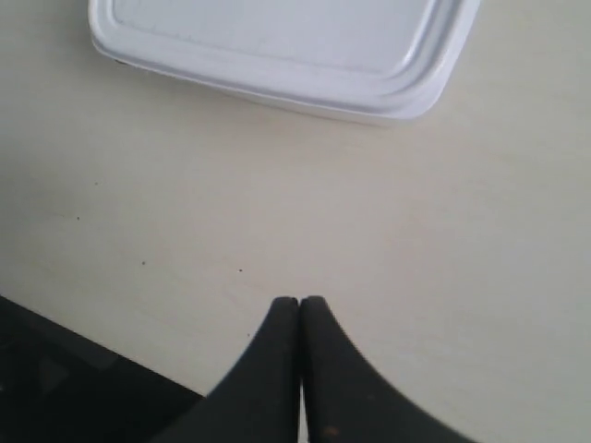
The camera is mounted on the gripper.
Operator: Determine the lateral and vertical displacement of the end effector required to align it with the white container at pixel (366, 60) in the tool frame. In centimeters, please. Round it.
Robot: right: 3, then up: 6
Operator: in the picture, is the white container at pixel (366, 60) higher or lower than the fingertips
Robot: higher
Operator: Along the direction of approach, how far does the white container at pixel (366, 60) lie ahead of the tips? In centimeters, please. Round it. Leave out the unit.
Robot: 10
